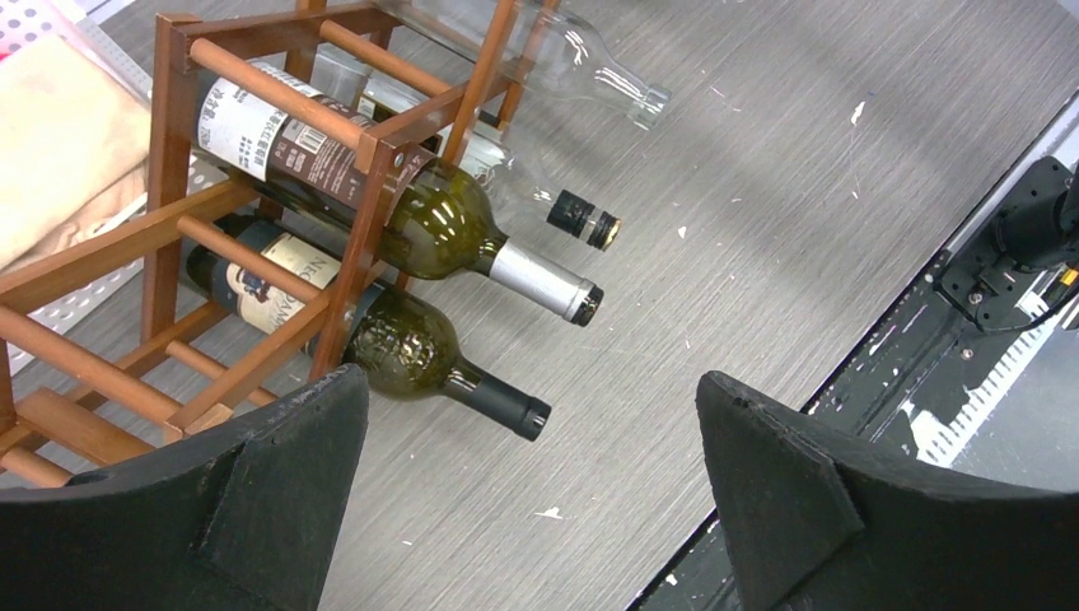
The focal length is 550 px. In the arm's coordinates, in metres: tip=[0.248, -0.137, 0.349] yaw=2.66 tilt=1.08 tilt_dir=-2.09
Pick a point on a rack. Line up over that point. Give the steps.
Rack: pixel (215, 45)
Spot straight below the gripper: (509, 407)
Offset right in the picture ≈ -0.151 m
Offset up in the picture ≈ 0.170 m
Picture right, in the arm's axes = (cos(yaw), sin(yaw)) = (cos(2.66), sin(2.66)) = (-0.886, 0.463)
Picture up, in the arm's axes = (-sin(yaw), cos(yaw)) = (-0.463, -0.886)
Move = offset right × picture right + offset up × picture up = -0.151 × (-0.886, 0.463) + 0.170 × (-0.463, -0.886) = (0.055, -0.221) m
Target = tip + move = (0.248, -0.137) + (0.055, -0.221) = (0.303, -0.358) m
Length of the move = √(0.055² + (-0.221)²) = 0.228 m
Lined up before moving (within 0.02 m)? 0.228 ≥ 0.02, so no
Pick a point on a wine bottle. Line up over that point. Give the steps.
Wine bottle: pixel (402, 346)
Spot straight below the gripper: (509, 407)
Offset right in the picture ≈ -0.074 m
Offset up in the picture ≈ 0.039 m
Picture right, in the arm's axes = (cos(yaw), sin(yaw)) = (cos(2.66), sin(2.66)) = (-0.886, 0.463)
Picture up, in the arm's axes = (-sin(yaw), cos(yaw)) = (-0.463, -0.886)
Move = offset right × picture right + offset up × picture up = -0.074 × (-0.886, 0.463) + 0.039 × (-0.463, -0.886) = (0.048, -0.069) m
Target = tip + move = (0.248, -0.137) + (0.048, -0.069) = (0.296, -0.206) m
Length of the move = √(0.048² + (-0.069)²) = 0.084 m
Lined up before moving (within 0.02 m)? 0.084 ≥ 0.02, so no
